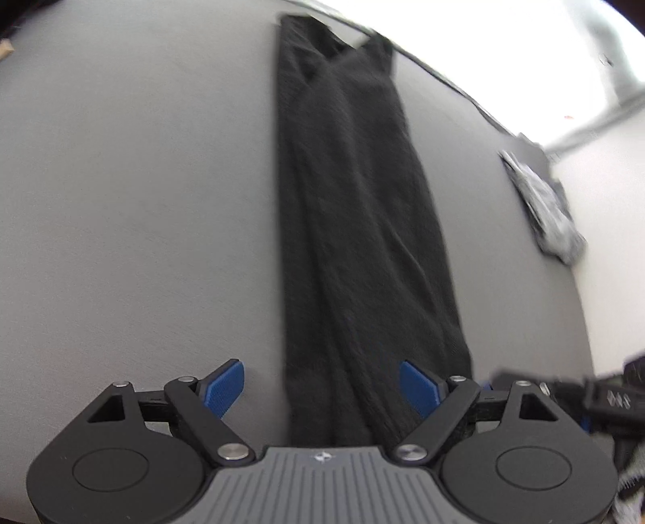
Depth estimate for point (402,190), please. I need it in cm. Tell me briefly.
I'd say 27.9 centimeters.
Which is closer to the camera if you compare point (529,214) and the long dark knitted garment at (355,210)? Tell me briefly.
The long dark knitted garment at (355,210) is closer.
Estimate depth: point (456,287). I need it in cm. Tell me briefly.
The depth is 29.3 centimeters.
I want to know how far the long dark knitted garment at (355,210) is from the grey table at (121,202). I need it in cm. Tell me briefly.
That's roughly 16.6 centimeters.
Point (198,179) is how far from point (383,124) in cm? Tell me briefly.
Straight line: 22.1 centimeters.
